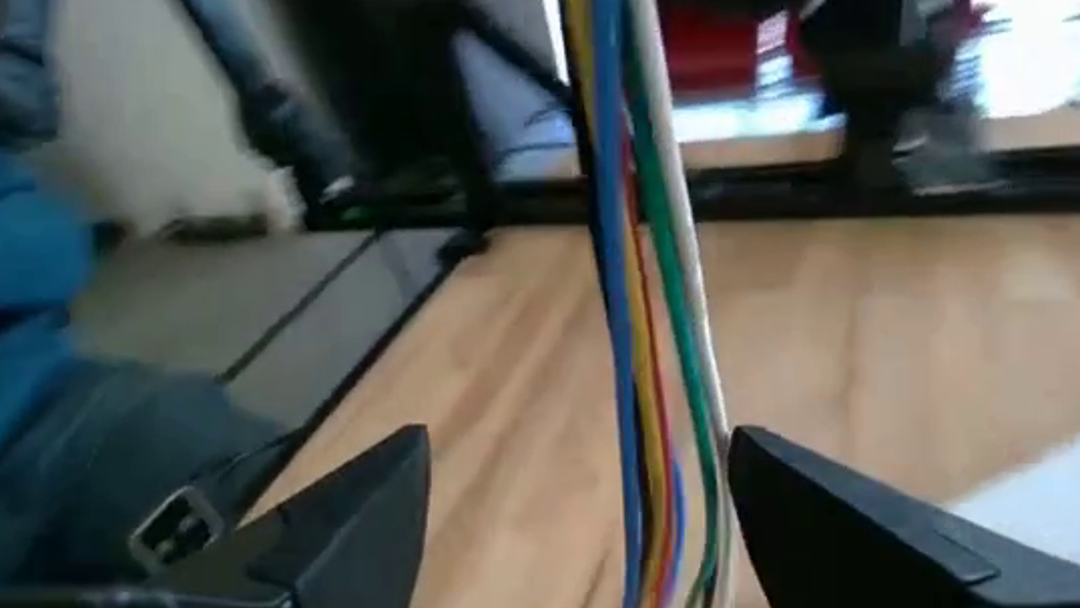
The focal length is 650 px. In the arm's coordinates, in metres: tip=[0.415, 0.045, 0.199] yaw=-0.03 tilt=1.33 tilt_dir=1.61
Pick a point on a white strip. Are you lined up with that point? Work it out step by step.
White strip: at (1074, 504)
Spot straight below the gripper: below the image
Error right in the image ≈ 0.191 m
Error up in the image ≈ 0.116 m
Image right, in the arm's axes = (cos(yaw), sin(yaw)) = (cos(-0.03), sin(-0.03)) = (1.000, -0.030)
Image up, in the arm's axes = (-sin(yaw), cos(yaw)) = (0.030, 1.000)
Move = error right · image right + error up · image up = 0.191 · (1.000, -0.030) + 0.116 · (0.030, 1.000) = (0.194, 0.110) m
New position = tip + move = (0.415, 0.045) + (0.194, 0.110) = (0.609, 0.155) m
Length of the move = √(0.194² + 0.110²) = 0.223 m
Lined up (within 0.02 m)? 0.223 ≥ 0.02, so no
